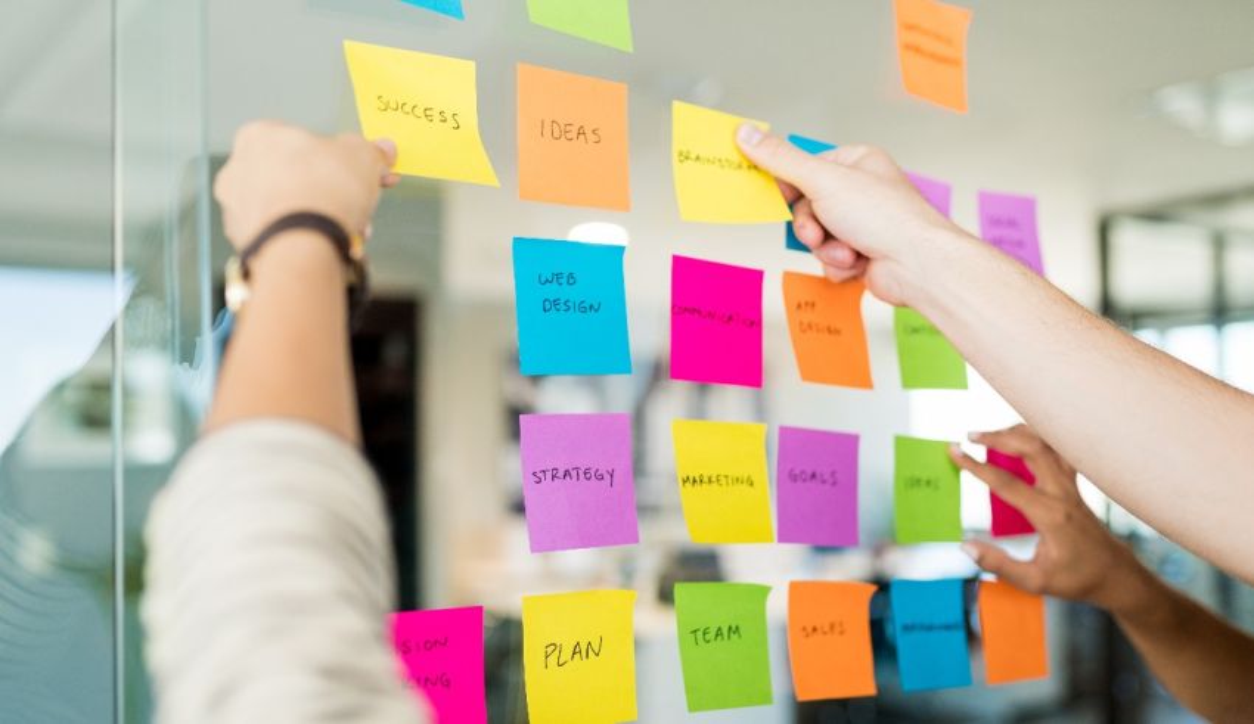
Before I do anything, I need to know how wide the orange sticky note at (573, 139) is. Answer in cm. Roughly 8.2 cm.
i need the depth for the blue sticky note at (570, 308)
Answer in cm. Roughly 95.8 cm.
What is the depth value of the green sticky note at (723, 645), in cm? Roughly 101.4 cm.
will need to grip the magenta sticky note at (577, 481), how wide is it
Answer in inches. Roughly 2.9 in.
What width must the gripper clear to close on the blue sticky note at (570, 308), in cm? Roughly 7.7 cm.
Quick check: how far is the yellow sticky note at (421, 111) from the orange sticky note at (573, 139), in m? Roughly 0.102 m.
